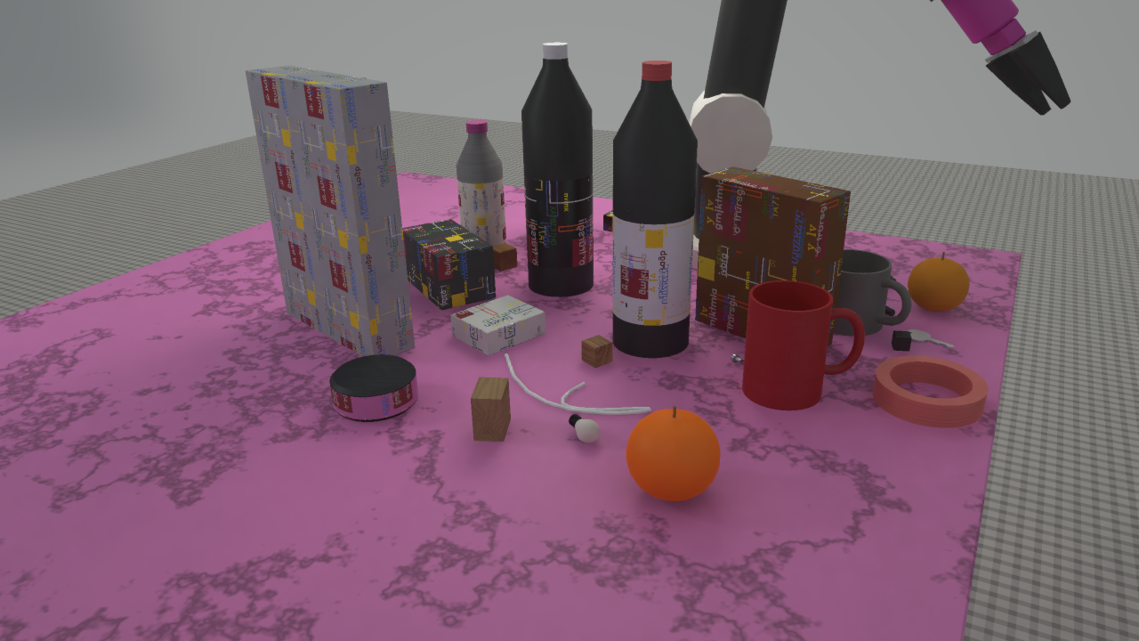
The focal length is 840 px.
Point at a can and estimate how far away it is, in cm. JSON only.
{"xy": [374, 387], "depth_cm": 81.1}
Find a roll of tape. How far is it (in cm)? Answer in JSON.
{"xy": [930, 407], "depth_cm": 78.6}
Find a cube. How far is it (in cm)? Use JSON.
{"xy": [504, 256], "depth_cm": 118.0}
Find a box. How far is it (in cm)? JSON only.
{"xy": [449, 263], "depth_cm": 104.6}
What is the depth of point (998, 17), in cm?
103.7
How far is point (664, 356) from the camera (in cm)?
93.4
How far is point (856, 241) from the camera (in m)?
1.27
